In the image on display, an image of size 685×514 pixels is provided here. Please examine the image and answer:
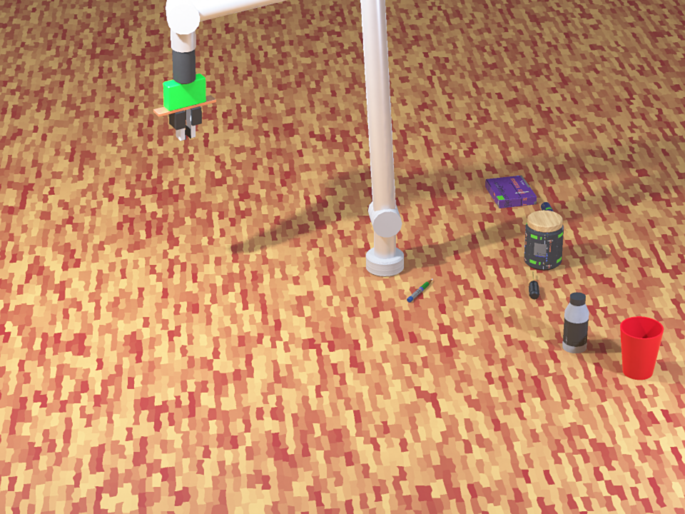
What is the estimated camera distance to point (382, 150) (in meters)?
3.278

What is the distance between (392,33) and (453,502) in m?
2.108

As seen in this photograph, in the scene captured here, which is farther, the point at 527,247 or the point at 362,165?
the point at 362,165

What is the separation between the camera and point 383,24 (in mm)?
3155

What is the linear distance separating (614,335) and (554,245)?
0.913 feet

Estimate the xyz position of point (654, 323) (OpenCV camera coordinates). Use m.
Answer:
(0.580, 0.124, 3.060)

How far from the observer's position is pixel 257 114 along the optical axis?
4122 millimetres

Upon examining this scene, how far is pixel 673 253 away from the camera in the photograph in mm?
3480

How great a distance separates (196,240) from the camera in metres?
3.553

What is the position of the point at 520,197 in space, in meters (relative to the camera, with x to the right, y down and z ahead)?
(0.396, -0.133, 3.666)

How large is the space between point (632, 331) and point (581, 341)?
0.105m

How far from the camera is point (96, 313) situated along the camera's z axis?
3290 millimetres

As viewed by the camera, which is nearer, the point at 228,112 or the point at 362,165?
the point at 362,165

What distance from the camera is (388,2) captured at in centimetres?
480.2

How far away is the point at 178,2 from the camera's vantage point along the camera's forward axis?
305.5 cm

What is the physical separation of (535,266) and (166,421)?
0.893m

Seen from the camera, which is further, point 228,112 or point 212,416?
point 228,112
